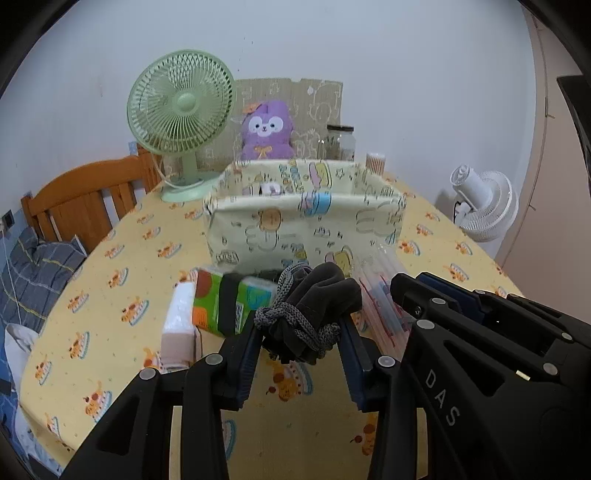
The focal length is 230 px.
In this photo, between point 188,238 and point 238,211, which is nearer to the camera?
point 238,211

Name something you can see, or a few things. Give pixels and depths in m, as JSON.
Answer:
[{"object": "dark grey drawstring pouch", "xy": [314, 307], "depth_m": 0.109}, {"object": "green tissue pack", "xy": [208, 301], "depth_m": 0.179}]

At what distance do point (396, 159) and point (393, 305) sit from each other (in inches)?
27.57

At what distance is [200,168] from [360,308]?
0.687 meters

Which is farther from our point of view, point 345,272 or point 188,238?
point 188,238

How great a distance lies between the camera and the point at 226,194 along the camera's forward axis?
0.249 m

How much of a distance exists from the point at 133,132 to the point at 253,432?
463 millimetres

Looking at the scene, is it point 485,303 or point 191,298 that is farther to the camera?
point 191,298

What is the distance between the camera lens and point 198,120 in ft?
1.111

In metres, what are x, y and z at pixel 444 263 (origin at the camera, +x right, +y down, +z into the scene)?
(0.213, 0.008, 0.282)

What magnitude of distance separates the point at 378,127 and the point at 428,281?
669mm

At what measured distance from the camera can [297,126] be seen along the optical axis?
0.595 metres

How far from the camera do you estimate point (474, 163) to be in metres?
0.688

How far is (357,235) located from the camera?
0.220 metres

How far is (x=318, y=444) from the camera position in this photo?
11.6 centimetres

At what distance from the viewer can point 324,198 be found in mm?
191

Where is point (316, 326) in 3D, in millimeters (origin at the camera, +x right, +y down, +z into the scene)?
(9, 33, 106)

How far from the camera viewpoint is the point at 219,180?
0.235 meters
